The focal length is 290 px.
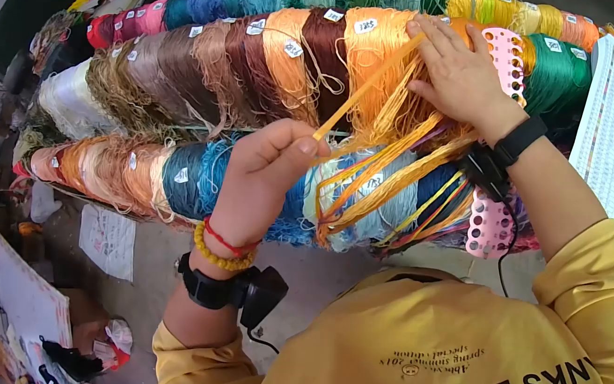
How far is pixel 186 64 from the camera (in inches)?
14.65

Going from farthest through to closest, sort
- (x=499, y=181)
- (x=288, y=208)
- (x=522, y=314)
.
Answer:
1. (x=288, y=208)
2. (x=499, y=181)
3. (x=522, y=314)

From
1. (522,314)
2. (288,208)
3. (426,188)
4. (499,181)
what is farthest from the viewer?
(288,208)

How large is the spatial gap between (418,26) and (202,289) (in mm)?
370

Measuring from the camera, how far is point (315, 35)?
12.51 inches

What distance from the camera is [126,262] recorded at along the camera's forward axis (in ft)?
5.00

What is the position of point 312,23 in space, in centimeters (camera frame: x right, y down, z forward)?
(-0.1, -21.0, 32.0)

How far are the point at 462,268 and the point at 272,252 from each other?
3.174ft

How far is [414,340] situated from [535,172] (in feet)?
0.62

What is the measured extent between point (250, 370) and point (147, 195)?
11.65 inches

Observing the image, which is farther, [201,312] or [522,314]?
[201,312]

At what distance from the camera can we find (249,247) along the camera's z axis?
9.91 inches

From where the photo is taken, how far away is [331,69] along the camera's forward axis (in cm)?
35.2

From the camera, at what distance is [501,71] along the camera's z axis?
0.27 m

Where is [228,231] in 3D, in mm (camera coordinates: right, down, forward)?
(-60, 30, 216)

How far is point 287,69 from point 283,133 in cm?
18.9

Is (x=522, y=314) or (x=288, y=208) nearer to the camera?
(x=522, y=314)

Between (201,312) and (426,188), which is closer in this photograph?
(201,312)

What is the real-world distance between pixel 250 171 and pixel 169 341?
20.9 centimetres

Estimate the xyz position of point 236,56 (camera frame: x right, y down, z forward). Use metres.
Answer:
(-0.105, -0.184, 0.362)

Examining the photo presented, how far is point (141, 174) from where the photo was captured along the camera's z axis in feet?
1.26

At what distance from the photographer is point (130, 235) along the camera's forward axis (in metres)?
1.55

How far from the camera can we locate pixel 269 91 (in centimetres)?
40.9
